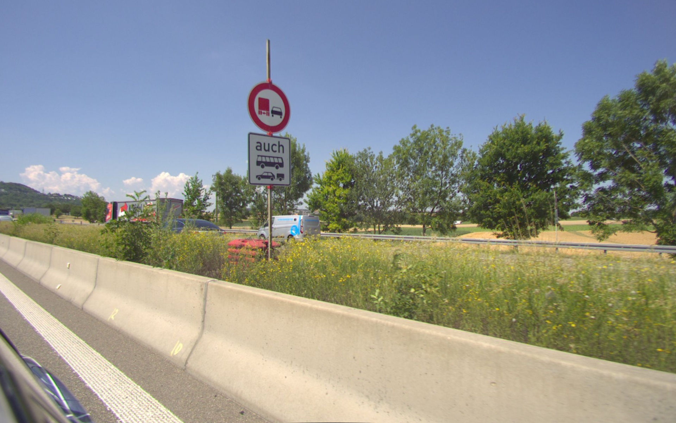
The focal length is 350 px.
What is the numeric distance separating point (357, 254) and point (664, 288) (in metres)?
15.6

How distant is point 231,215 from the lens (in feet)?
148

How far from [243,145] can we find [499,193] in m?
20.7

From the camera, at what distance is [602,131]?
19.2 metres

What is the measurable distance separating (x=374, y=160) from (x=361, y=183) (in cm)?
234

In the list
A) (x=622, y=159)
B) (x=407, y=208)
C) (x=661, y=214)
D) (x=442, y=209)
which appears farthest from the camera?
(x=407, y=208)

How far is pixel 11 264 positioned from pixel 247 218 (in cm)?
3551

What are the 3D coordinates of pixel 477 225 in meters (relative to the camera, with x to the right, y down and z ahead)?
(9.58, 0.99, 23.15)

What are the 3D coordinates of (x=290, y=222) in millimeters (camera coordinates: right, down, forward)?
(-2638, 763, 22197)

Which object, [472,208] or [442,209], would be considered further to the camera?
[442,209]

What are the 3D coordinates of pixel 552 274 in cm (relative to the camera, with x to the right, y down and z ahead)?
(157, 44, 251)

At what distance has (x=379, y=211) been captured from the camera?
101 feet

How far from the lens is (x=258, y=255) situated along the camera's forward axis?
7596 mm

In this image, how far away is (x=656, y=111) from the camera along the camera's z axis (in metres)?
18.2

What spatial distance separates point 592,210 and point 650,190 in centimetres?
325

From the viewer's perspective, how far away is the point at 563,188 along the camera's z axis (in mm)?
19395

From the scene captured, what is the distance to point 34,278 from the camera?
8261 mm

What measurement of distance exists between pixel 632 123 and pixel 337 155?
65.8ft

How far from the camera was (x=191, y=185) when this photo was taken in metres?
50.2

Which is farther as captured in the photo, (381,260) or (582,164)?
(582,164)

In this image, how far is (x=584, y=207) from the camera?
20.8 m

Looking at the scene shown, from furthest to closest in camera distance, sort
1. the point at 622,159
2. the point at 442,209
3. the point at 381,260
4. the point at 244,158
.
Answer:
the point at 442,209
the point at 622,159
the point at 381,260
the point at 244,158

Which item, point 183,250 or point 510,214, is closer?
point 183,250
